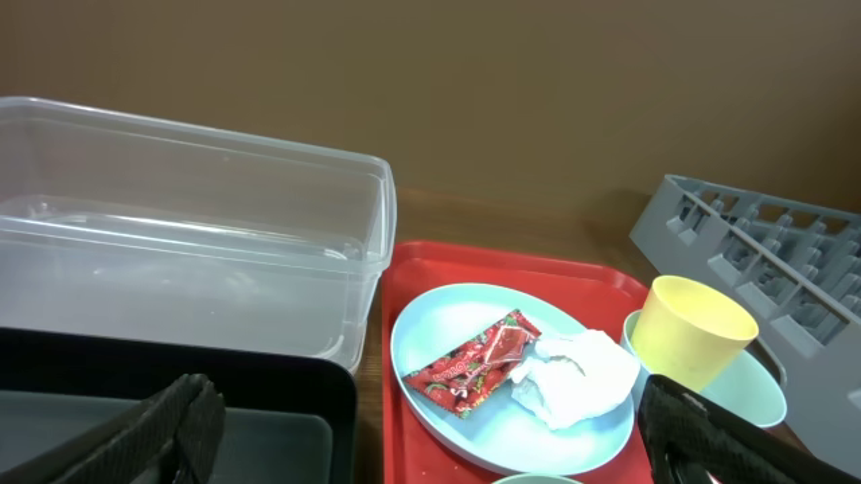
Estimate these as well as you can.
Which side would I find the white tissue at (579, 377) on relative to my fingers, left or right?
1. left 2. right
2. right
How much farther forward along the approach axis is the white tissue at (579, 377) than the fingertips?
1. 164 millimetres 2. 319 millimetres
1. 164 millimetres
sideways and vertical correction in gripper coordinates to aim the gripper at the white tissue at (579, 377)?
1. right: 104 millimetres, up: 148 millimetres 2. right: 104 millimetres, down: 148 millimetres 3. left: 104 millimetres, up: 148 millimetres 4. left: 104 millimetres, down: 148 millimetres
2. right: 104 millimetres, down: 148 millimetres
